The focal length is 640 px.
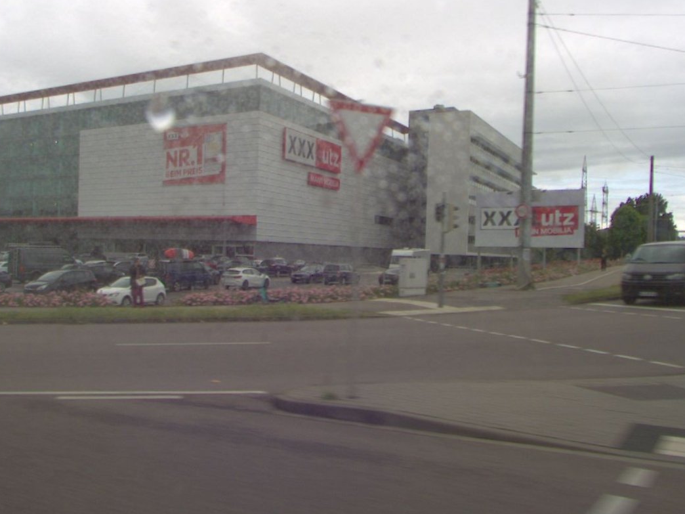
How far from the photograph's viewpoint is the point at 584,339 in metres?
13.4

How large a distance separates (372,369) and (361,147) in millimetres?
3762

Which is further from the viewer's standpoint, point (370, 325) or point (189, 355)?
point (370, 325)

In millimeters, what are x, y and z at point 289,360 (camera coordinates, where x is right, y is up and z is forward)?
(-862, -1564, 10172)

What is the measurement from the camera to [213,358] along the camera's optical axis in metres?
10.3

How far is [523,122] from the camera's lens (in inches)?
1052

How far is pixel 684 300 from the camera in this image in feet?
68.4

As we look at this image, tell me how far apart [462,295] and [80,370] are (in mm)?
17960

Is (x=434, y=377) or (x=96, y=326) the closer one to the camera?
(x=434, y=377)

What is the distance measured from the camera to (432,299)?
77.4 ft

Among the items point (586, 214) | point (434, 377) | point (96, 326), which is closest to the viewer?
point (434, 377)

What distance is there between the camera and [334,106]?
21.7ft

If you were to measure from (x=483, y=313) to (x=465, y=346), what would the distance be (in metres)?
7.73

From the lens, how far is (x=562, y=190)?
5061cm

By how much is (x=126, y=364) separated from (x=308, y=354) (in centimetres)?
299

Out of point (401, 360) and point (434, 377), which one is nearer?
point (434, 377)

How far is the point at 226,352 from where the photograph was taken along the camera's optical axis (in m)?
11.1

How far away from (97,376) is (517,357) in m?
6.58

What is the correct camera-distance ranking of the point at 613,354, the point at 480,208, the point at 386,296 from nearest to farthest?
the point at 613,354, the point at 386,296, the point at 480,208

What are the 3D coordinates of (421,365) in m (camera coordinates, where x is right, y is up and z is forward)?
(1.15, -1.56, 9.74)

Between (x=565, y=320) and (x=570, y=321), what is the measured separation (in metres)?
0.57

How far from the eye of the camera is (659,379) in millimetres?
9165

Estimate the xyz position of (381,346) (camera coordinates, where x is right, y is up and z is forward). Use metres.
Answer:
(0.70, -1.59, 12.07)
